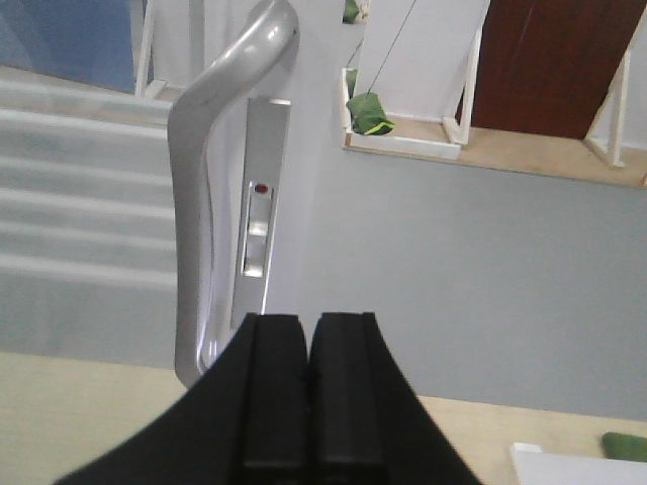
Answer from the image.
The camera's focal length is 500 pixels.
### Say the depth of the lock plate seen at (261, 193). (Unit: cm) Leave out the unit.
35.8

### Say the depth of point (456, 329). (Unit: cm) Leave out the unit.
160.0

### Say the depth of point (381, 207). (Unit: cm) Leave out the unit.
216.4

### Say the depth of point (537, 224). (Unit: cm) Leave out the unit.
219.4

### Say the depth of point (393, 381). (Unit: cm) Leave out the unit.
9.3

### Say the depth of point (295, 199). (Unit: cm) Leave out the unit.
37.0

